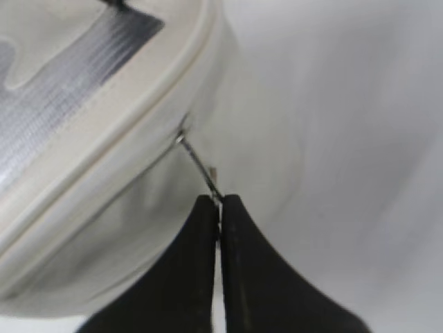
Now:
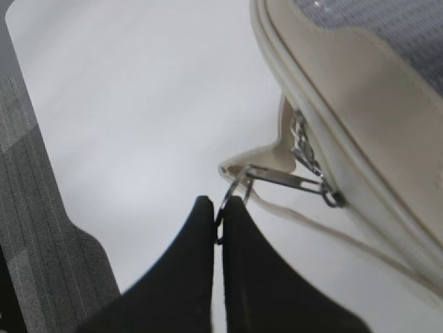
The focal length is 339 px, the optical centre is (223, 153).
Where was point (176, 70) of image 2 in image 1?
out of view
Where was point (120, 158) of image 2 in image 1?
out of view
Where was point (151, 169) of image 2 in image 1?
out of view
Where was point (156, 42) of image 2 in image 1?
out of view
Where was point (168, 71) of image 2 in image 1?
out of view
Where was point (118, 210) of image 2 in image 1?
out of view
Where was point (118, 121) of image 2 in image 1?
out of view
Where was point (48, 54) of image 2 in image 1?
out of view
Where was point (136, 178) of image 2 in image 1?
out of view
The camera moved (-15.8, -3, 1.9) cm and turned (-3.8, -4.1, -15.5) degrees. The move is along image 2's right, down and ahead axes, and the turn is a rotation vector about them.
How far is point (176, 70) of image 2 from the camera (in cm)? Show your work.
In image 1: out of view, so can't triangulate
Depth ≈ 27.2 cm
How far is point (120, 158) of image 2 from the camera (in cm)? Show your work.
In image 1: out of view, so can't triangulate
Depth ≈ 27.0 cm
